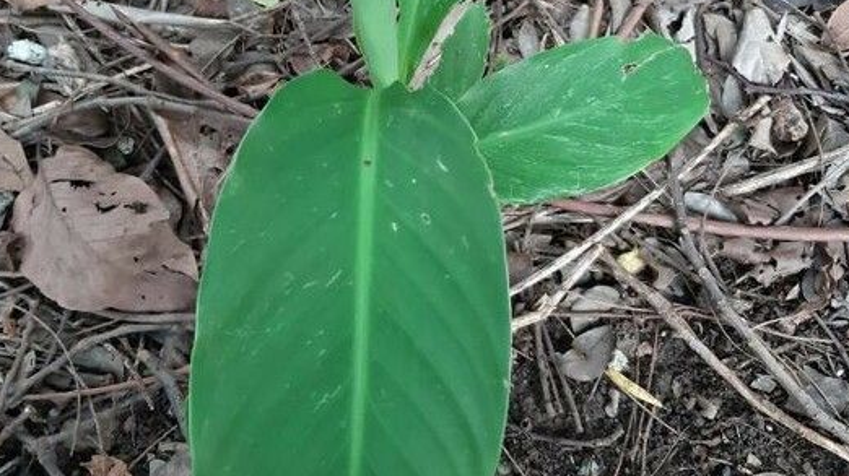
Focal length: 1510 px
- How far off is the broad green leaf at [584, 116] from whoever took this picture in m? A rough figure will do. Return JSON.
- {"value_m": 0.70}
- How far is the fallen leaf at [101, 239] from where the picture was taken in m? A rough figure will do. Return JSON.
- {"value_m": 0.77}
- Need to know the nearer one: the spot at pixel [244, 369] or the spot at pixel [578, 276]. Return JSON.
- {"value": "spot at pixel [244, 369]"}
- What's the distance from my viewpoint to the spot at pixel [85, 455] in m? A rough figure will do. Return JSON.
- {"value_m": 0.74}
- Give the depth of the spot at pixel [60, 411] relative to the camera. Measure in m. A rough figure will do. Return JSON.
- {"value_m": 0.75}
